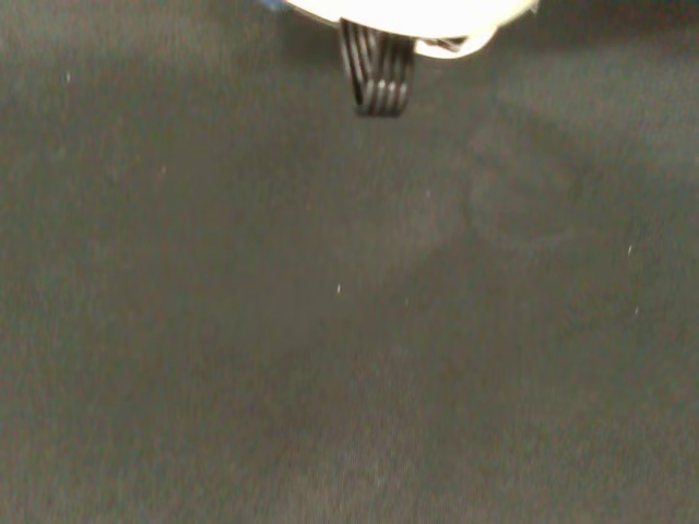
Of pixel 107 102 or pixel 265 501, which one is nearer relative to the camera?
pixel 265 501

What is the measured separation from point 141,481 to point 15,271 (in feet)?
0.285

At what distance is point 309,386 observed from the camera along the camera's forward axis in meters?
0.212

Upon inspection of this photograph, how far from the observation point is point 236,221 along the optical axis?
22.8 cm

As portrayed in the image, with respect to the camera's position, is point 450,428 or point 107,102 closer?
point 450,428

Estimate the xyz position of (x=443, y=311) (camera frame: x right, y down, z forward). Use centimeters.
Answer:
(2.9, 1.5, 21.1)

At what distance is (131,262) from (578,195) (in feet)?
0.491

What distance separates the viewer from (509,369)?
8.03 inches

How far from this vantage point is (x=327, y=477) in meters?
0.206

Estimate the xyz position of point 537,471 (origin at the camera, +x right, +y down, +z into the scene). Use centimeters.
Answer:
(5.4, 6.1, 19.7)

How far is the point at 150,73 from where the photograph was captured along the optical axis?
244 mm

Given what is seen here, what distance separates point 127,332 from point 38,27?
0.409 ft

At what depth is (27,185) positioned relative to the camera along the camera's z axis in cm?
24.3

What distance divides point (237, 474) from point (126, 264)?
0.264 feet

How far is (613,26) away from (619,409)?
4.86 inches

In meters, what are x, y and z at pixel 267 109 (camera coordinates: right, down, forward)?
(-0.030, -0.054, 0.234)

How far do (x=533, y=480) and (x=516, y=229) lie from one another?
0.250 feet

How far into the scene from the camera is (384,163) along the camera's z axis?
0.734ft

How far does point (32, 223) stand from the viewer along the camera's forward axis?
9.41 inches

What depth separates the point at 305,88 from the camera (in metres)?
0.234
